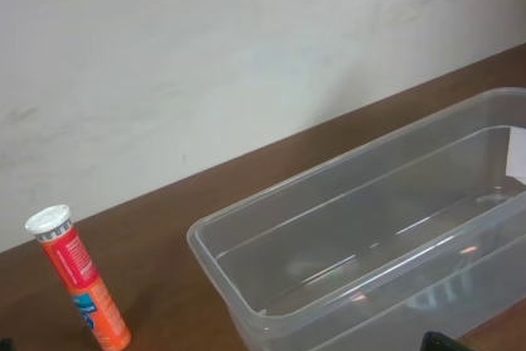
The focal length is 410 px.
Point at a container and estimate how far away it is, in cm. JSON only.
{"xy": [387, 249], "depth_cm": 37.2}
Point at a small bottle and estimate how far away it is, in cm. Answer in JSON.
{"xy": [51, 227], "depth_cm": 29.1}
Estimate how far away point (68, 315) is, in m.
0.420
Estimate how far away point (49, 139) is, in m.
0.555
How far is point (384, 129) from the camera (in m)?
0.597
